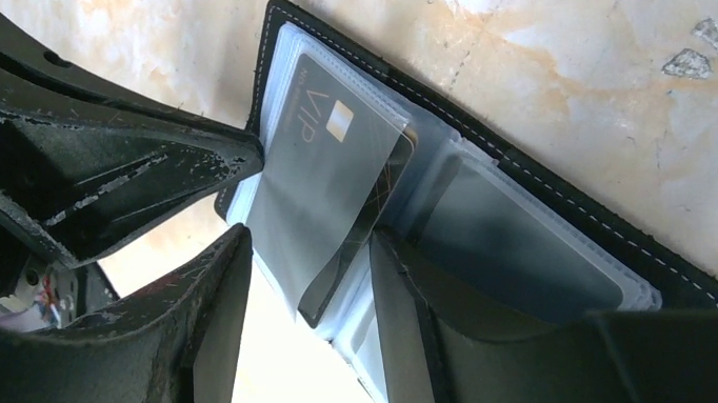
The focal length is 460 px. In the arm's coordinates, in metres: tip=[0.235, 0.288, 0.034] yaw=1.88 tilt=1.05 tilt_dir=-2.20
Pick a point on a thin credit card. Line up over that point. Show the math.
Thin credit card: at (338, 135)
Spot straight below the gripper: (327, 228)
Error right in the image ≈ 0.006 m
Error up in the image ≈ 0.032 m
Image right, in the arm's axes = (cos(yaw), sin(yaw)) = (cos(1.88), sin(1.88)) = (-0.304, 0.953)
Image up, in the arm's axes = (-sin(yaw), cos(yaw)) = (-0.953, -0.304)
Move = error right * image right + error up * image up = 0.006 * (-0.304, 0.953) + 0.032 * (-0.953, -0.304) = (-0.032, -0.004) m
Target = tip + move = (0.235, 0.288) + (-0.032, -0.004) = (0.203, 0.284) m
Distance to move = sqrt((-0.032)^2 + (-0.004)^2) = 0.032 m
Lined up to begin with (within 0.02 m)? 0.032 >= 0.02, so no
